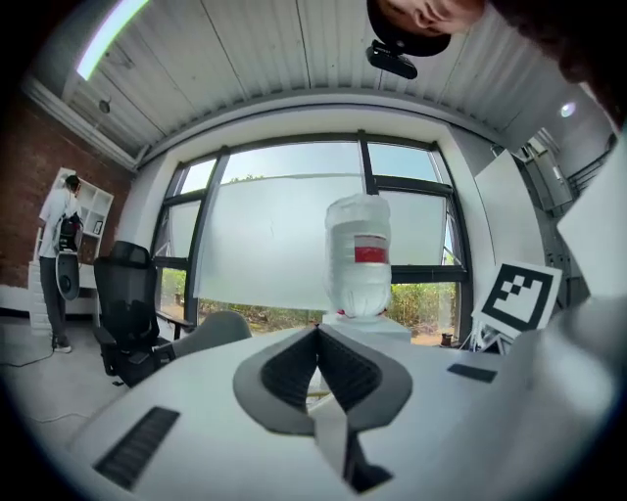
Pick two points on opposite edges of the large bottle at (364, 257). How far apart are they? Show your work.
Real size ~ 23.2 cm
Opposite edges: (326, 258), (387, 257)
Apparent size = sqrt((387 - 326)**2 + (258 - 257)**2) = 61 px
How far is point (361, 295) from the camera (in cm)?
49.1
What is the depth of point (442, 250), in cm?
112.8
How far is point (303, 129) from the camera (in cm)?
135.7
